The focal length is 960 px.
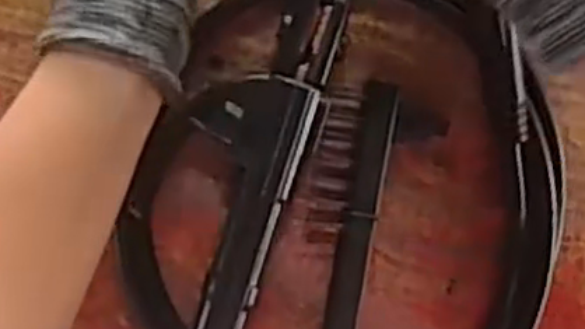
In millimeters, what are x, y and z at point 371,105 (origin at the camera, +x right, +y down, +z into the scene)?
(37, -27, 444)

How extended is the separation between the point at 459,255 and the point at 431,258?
1.4 cm

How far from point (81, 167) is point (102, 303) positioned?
13.8 centimetres

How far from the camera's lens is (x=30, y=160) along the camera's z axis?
0.341 metres

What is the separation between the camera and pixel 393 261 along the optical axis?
466 mm

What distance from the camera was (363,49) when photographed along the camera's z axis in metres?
0.453

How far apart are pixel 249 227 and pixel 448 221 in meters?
0.103

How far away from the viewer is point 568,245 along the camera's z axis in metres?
0.468

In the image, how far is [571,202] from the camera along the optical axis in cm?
46.7

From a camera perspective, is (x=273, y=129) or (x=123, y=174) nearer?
(x=123, y=174)

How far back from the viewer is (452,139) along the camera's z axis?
0.461 metres

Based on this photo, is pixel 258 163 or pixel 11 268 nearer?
pixel 11 268

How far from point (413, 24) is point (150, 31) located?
158 millimetres

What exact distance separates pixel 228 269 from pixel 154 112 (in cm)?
9.5

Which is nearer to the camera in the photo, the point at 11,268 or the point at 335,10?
the point at 11,268

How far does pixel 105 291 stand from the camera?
1.529ft

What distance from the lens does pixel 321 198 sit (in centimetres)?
46.2

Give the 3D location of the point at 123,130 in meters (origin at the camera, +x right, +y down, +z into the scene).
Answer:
(-0.061, -0.012, 0.354)

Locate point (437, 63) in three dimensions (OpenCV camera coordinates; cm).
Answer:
(6.9, -4.8, 45.8)

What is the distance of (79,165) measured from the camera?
344mm

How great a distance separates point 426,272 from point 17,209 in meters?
0.210
